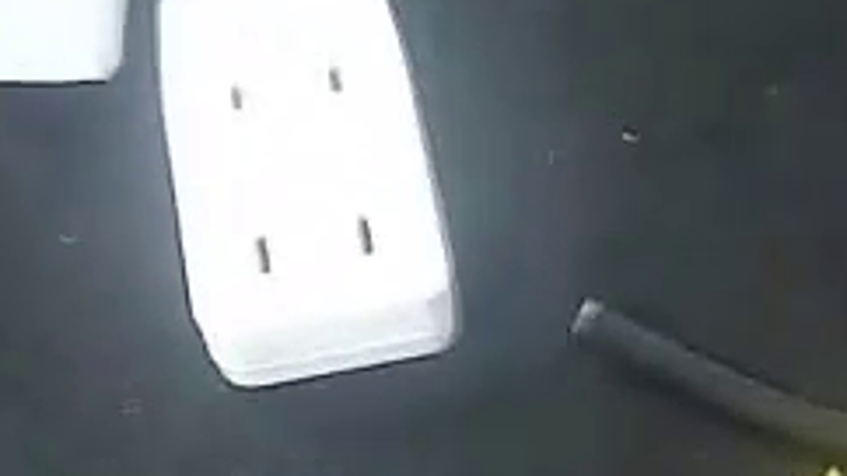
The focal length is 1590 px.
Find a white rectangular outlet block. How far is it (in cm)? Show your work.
Location: (313, 239)
Endpoints: (173, 179), (422, 137)
Apparent size = √((422 − 173)² + (179 − 137)²) = 253 px
Actual size ≈ 2.9 cm
Distance from the camera = focal length × actual size / apparent size = 1590 × 2.9 / 253 = 18.2 cm
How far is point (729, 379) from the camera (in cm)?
19.7
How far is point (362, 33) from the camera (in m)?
0.192
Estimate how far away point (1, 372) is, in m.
0.198
